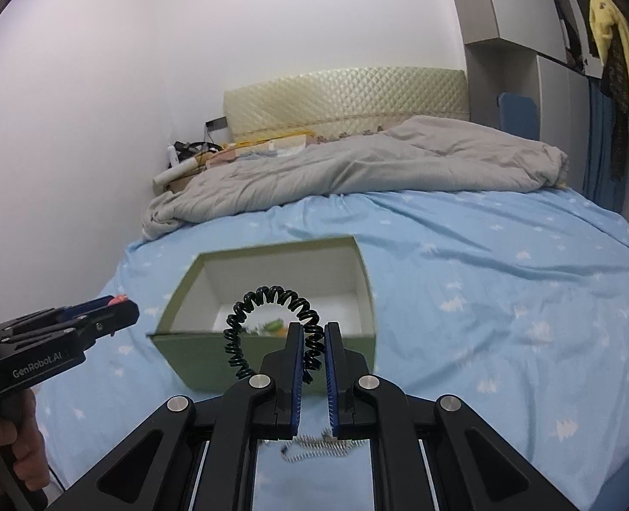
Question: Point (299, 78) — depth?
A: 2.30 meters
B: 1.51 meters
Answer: B

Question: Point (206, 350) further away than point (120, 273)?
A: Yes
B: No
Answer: B

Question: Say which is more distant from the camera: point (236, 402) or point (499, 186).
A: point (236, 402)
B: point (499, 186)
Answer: B

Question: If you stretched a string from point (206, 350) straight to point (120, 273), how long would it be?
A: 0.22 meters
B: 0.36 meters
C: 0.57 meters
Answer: C

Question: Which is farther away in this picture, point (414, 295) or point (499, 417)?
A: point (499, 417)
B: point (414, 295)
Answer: B

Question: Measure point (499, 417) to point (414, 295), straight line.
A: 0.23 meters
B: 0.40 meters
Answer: A

